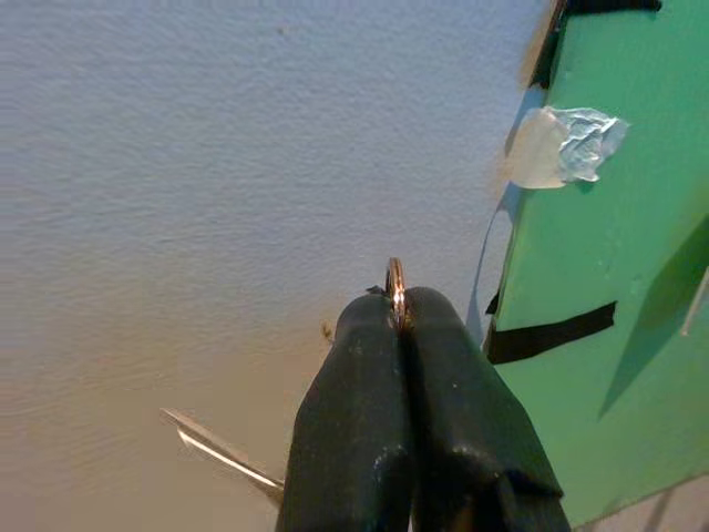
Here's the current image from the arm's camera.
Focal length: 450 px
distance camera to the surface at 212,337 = 17.6 centimetres
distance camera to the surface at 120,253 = 14.7 centimetres
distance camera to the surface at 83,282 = 14.7 centimetres
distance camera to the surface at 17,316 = 14.5 centimetres
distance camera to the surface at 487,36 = 15.2 centimetres
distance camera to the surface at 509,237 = 20.2 centimetres
